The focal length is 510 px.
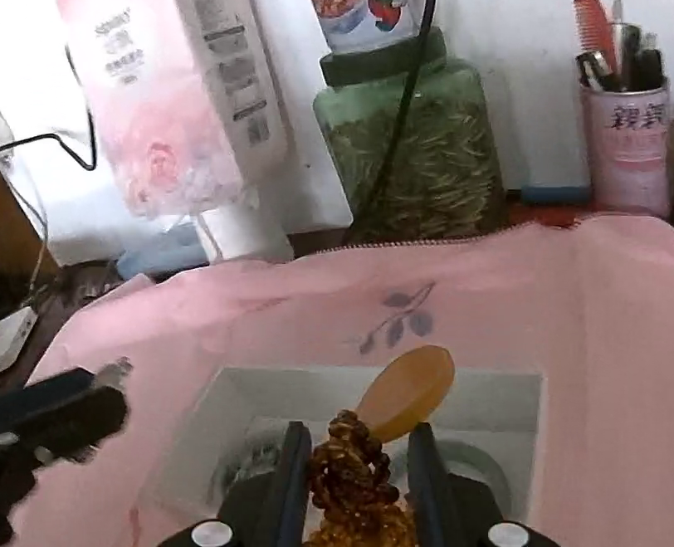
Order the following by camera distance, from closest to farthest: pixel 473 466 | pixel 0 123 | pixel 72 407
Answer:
1. pixel 72 407
2. pixel 473 466
3. pixel 0 123

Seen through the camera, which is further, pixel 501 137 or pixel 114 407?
pixel 501 137

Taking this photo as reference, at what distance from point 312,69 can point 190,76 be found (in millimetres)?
114

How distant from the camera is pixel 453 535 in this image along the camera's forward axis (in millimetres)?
75

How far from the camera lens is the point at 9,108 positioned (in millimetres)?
539

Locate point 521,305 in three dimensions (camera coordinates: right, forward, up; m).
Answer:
(0.121, 0.318, -0.020)

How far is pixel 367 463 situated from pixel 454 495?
0.115ft

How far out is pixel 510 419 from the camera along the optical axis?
23.9 cm

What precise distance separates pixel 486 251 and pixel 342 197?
0.179 meters

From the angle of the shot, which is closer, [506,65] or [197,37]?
[197,37]

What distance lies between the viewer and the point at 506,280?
1.103 ft

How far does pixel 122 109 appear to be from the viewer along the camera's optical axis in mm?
364

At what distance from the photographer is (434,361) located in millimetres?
141

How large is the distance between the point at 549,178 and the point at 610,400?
0.213m

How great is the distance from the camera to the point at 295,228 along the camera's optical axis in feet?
1.679

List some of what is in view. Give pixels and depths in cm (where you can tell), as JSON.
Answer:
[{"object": "pink pen cup", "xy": [622, 148], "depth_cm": 28.9}, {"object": "orange oval pendant", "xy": [411, 393], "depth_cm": 13.0}, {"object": "white box", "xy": [515, 414], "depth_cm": 23.6}, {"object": "amber bead necklace", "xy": [358, 500]}]

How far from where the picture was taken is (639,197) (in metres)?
0.301

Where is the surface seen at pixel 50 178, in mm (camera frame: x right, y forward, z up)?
(-386, 601, 134)
